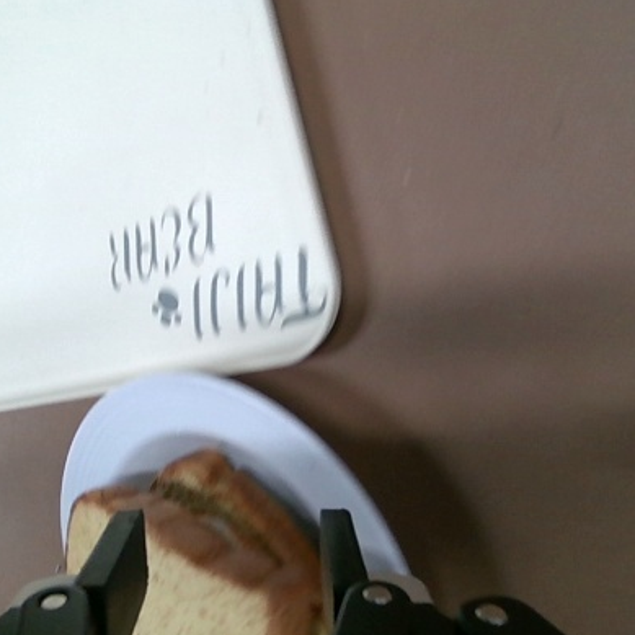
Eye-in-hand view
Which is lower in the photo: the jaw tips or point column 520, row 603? Point column 520, row 603.
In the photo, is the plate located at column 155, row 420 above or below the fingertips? Above.
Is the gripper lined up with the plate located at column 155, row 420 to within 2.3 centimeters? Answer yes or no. No.
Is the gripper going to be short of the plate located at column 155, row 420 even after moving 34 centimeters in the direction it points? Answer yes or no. No.
